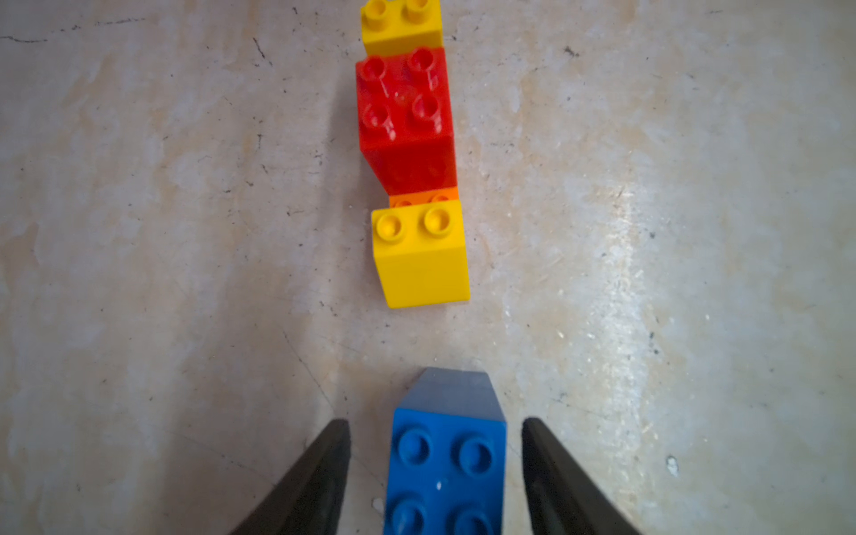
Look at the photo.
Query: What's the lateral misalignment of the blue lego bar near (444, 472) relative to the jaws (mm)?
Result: 3 mm right
